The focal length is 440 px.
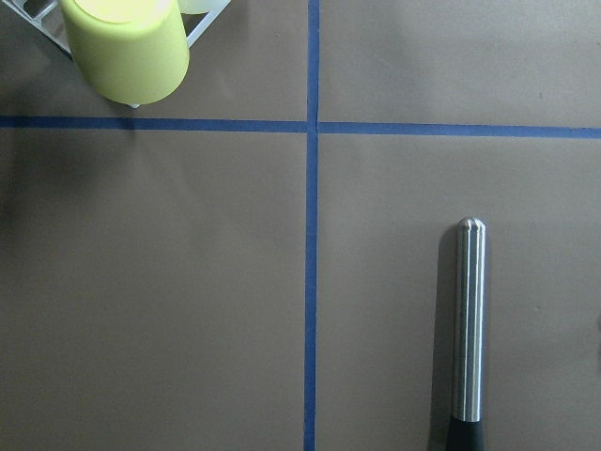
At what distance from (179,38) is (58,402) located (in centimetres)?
31.6

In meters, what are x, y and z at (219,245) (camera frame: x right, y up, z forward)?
(-0.071, -0.015, 0.378)

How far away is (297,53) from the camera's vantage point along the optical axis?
0.38m

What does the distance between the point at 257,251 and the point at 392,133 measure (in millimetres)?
157

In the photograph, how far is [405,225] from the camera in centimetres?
38.6

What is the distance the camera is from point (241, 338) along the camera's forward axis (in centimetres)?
38.0

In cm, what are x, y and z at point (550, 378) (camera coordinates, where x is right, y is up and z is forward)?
(22.6, -13.6, 39.4)

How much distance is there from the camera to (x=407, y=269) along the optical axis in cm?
38.6

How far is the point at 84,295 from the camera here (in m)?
0.37

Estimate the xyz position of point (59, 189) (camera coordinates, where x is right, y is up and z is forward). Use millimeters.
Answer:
(-205, 33, 370)

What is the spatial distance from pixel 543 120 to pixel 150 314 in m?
0.39

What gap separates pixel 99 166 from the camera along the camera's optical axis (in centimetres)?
37.2

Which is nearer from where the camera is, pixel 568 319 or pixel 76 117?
pixel 76 117

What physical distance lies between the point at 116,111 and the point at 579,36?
16.32 inches

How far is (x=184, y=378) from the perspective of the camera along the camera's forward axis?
0.38m

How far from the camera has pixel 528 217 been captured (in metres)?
0.39

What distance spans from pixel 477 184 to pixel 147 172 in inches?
11.35

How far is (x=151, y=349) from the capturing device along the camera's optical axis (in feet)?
1.24

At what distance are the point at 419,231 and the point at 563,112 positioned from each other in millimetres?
169
